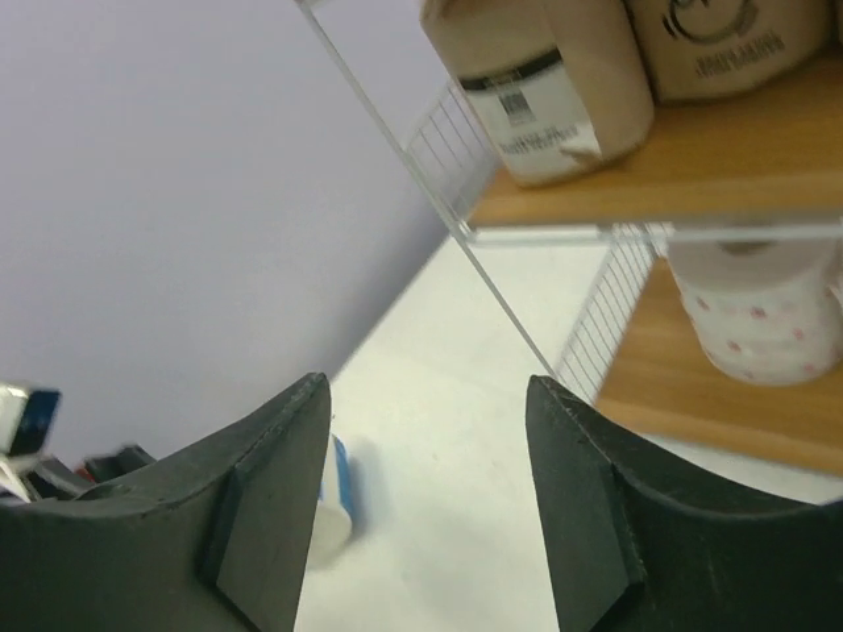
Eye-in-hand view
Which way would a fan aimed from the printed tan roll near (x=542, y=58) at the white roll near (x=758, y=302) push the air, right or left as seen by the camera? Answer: Right.
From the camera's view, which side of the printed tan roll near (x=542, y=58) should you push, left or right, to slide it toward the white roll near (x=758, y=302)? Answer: Left.
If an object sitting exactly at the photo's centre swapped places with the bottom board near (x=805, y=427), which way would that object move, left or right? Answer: Right.
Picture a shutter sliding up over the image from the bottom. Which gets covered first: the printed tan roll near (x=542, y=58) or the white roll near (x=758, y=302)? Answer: The white roll.
